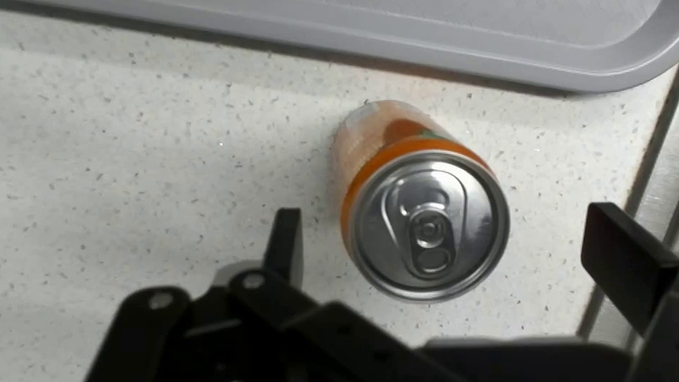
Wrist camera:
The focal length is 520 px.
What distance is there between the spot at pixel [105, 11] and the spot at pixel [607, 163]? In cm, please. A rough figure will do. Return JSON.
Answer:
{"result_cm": 26}
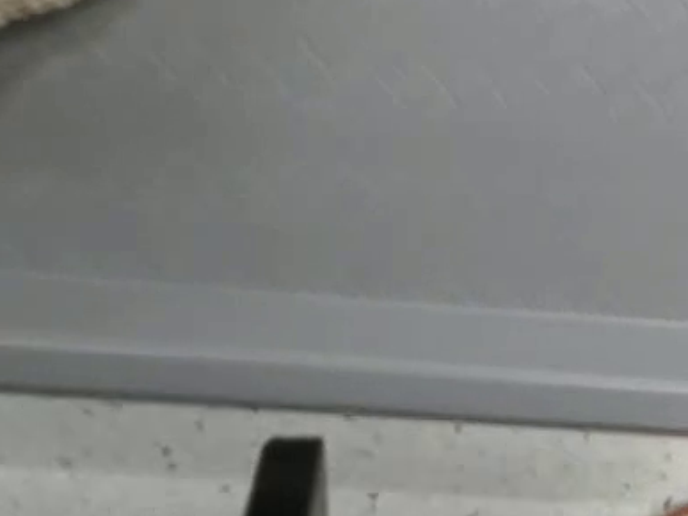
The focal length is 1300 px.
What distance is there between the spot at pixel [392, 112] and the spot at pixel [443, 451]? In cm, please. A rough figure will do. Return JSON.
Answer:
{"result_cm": 8}
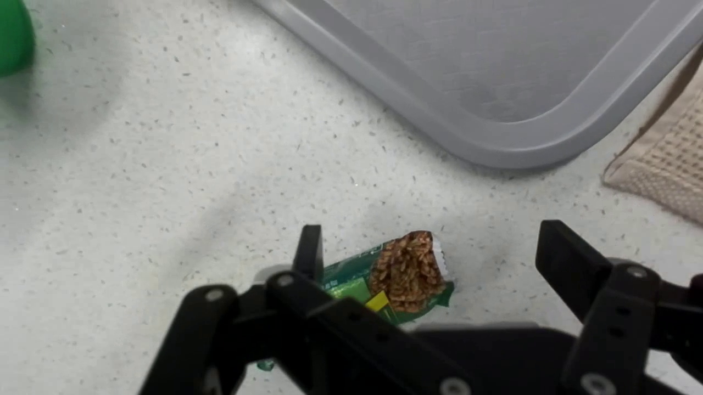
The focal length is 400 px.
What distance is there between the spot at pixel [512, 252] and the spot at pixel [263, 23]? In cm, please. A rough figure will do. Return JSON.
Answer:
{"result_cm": 18}
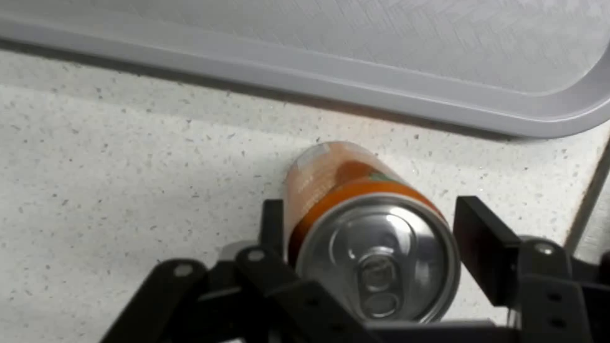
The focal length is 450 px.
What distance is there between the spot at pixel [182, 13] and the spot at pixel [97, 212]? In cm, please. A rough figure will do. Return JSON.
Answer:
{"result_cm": 11}
